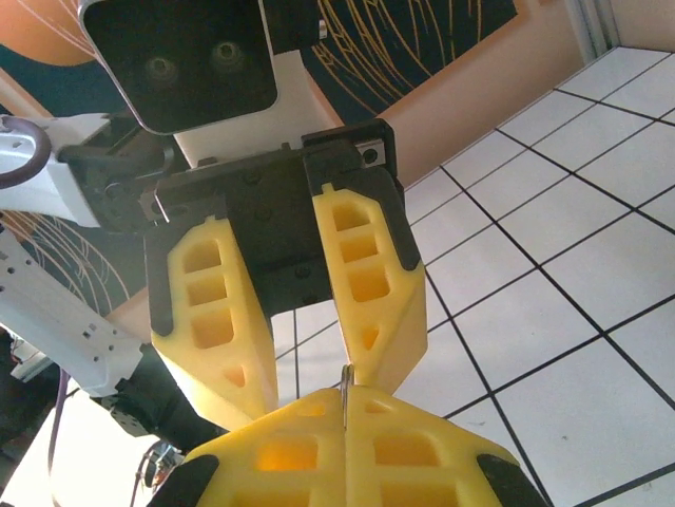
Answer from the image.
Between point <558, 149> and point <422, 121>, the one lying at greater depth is point <422, 121>.
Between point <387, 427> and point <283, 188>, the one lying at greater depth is point <283, 188>.
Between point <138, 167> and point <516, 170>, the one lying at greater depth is point <516, 170>.
